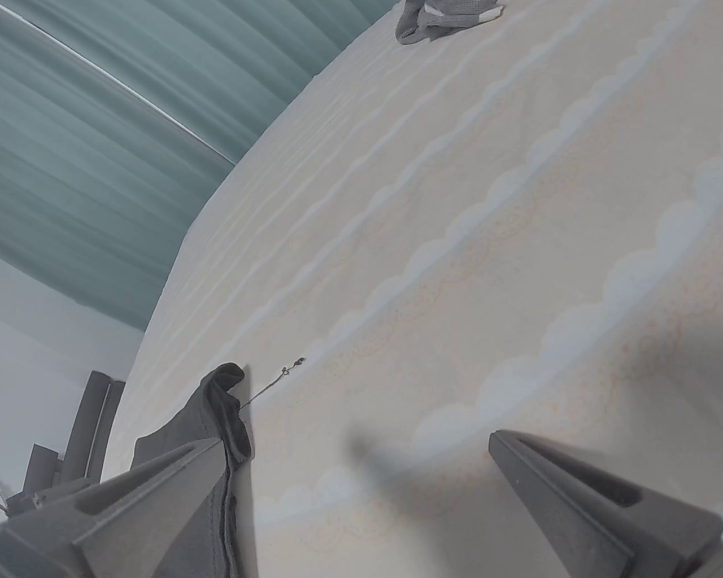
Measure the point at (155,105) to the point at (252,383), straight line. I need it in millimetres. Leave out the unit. 1601
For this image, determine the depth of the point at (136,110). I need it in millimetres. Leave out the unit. 1075
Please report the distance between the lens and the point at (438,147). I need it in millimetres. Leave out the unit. 183
